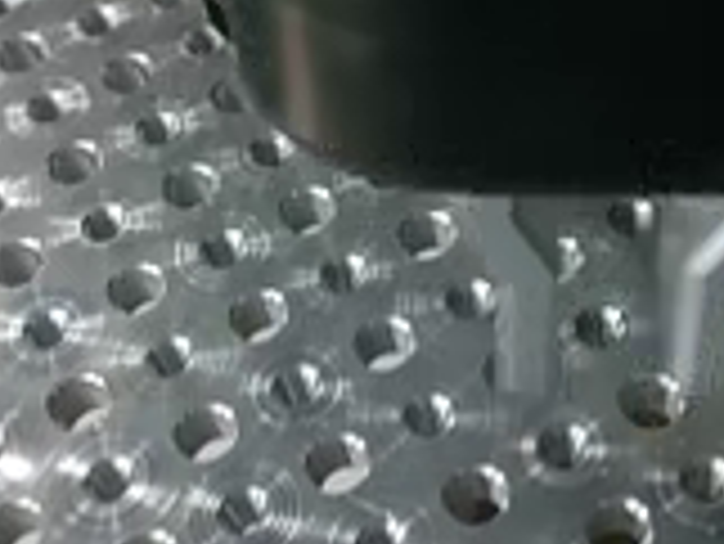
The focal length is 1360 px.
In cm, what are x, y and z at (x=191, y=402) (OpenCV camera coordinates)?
(-2.5, 1.9, 20.2)

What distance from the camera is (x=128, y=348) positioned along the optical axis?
8.23 inches

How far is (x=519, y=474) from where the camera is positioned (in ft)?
0.61

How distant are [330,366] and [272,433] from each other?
13mm

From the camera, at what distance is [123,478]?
0.646 feet

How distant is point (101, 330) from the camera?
8.33 inches

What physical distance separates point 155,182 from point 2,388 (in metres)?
0.04

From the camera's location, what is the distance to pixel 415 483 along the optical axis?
18.9cm

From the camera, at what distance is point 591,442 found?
7.40 inches

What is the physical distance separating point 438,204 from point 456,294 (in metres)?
0.02

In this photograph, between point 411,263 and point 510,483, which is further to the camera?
point 411,263

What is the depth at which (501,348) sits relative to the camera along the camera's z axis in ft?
0.65

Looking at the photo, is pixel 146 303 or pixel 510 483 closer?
pixel 510 483

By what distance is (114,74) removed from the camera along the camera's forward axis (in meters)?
0.24

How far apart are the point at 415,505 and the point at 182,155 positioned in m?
0.07

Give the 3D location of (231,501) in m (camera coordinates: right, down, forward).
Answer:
(-0.018, 0.032, 0.192)

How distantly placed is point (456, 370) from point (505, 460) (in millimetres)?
16

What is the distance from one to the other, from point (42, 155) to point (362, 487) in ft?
0.27

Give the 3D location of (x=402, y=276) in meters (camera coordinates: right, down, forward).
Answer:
(0.006, 0.001, 0.208)

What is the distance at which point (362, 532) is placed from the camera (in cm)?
18.6
